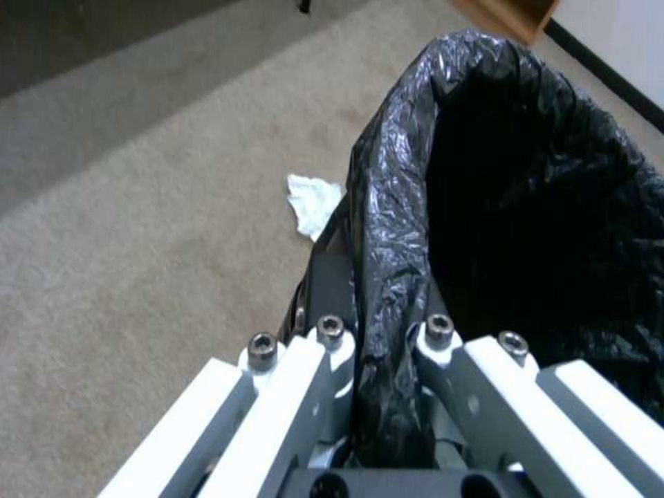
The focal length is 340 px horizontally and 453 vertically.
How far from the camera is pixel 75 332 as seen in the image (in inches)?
15.67

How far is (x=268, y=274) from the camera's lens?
0.515 m

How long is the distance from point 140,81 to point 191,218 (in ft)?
0.776

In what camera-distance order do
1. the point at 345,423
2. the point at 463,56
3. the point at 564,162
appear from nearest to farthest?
the point at 345,423 < the point at 463,56 < the point at 564,162

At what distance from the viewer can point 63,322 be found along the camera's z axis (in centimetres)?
39.8

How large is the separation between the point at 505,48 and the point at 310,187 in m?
0.462

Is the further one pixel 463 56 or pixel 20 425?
pixel 20 425

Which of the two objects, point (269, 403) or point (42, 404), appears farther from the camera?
point (42, 404)

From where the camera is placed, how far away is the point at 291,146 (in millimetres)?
643

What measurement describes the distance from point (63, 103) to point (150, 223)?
0.699ft

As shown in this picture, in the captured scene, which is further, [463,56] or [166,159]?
[166,159]

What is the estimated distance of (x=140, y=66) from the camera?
60.6 centimetres

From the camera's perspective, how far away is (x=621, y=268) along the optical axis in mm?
202

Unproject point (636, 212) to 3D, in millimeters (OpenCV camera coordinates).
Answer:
(172, -13, 190)

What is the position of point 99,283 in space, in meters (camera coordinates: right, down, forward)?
(-0.295, 0.037, 0.430)

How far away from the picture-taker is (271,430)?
6.5cm

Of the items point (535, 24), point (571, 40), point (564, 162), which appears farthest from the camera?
point (571, 40)

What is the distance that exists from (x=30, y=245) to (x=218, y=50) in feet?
1.409

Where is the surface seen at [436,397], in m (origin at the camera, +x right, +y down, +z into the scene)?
(0.028, 0.030, 0.089)

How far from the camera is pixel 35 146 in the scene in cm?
47.9

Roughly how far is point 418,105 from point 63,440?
0.435 meters

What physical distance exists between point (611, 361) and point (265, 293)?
398 millimetres

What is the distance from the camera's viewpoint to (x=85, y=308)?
0.412 m
